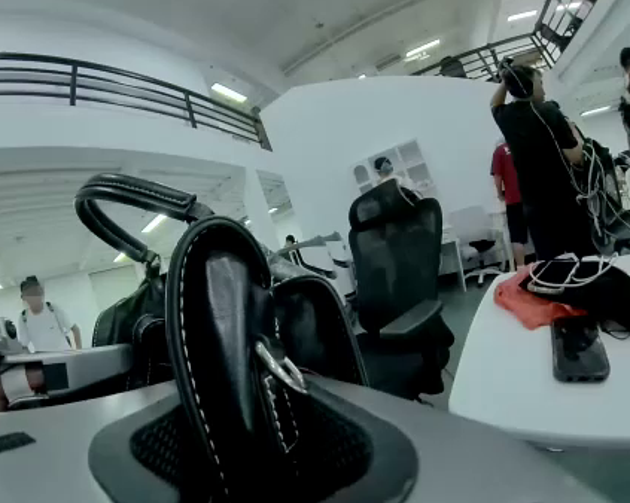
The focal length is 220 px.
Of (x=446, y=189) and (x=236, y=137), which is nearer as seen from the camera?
(x=446, y=189)

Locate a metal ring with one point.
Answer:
(291, 375)

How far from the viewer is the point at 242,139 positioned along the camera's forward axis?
10.666ft

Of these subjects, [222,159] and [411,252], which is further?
[222,159]

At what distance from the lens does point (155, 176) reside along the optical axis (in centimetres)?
234.8

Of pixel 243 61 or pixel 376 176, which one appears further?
pixel 243 61

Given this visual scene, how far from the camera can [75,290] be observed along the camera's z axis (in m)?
3.369

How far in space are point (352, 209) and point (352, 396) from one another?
110.0cm

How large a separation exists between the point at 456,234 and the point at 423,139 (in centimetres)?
119.4

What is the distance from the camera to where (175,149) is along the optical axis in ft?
6.337

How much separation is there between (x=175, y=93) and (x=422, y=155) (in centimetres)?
318.0

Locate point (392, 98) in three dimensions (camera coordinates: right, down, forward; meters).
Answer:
(1.107, -1.996, 2.740)

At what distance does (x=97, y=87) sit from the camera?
1285 mm

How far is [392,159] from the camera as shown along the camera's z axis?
2.809 meters

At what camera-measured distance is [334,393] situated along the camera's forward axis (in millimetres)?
81

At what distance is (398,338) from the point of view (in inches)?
20.00

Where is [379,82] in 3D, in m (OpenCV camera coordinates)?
(0.986, -2.302, 2.785)

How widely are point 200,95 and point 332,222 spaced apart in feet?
8.556
